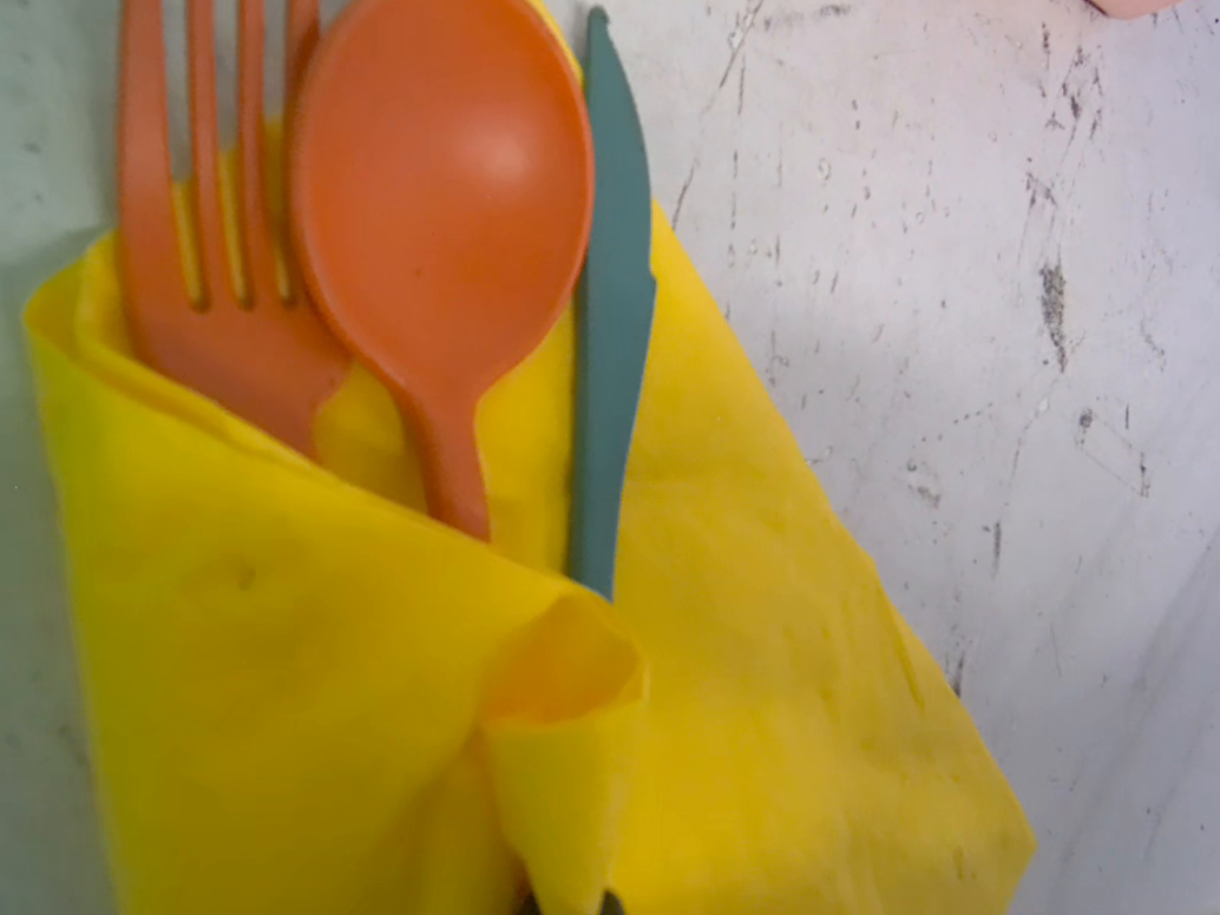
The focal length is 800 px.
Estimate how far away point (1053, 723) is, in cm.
20.5
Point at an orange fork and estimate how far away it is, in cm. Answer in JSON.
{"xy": [230, 335], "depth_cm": 8.7}
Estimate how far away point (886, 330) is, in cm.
16.8
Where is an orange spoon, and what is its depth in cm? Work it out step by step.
Pixel: (443, 158)
Endpoints: (291, 208), (576, 276)
Size in the image = sqrt((576 - 291)**2 + (276 - 208)**2) = 293 px
Real size ~ 3.7 cm
Depth = focal length * real size / size in the image = 800 * 3.7 / 293 = 10.1 cm
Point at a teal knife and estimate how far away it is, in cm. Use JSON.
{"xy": [615, 305], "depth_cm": 11.8}
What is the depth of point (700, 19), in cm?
13.8
